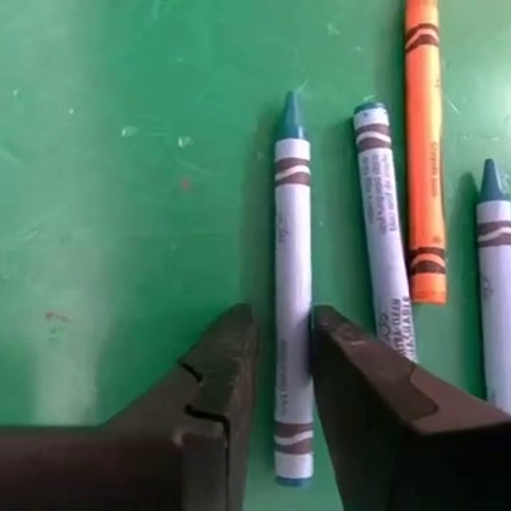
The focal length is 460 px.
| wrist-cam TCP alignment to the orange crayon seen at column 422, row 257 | right by 31mm, then up by 16mm |
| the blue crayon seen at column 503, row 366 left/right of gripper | right |
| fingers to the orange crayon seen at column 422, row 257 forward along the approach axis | 7mm |
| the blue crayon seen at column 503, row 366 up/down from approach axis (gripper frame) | down by 9mm |
